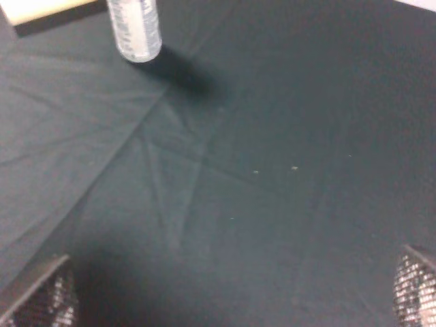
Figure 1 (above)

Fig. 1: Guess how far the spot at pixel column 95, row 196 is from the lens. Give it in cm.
Approximately 39.9 cm.
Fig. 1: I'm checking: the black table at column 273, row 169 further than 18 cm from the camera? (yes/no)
yes
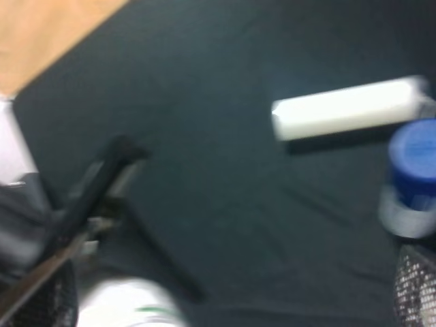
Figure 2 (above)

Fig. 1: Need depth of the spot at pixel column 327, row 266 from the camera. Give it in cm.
Roughly 36.3 cm.
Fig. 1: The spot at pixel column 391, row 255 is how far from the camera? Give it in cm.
That's 37.0 cm.
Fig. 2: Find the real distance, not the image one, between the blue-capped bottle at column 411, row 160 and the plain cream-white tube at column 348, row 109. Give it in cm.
Best guess: 16.8 cm.
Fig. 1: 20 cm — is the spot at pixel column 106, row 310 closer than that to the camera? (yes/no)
no
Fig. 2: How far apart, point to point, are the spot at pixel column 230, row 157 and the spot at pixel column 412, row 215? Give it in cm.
About 22.0 cm apart.
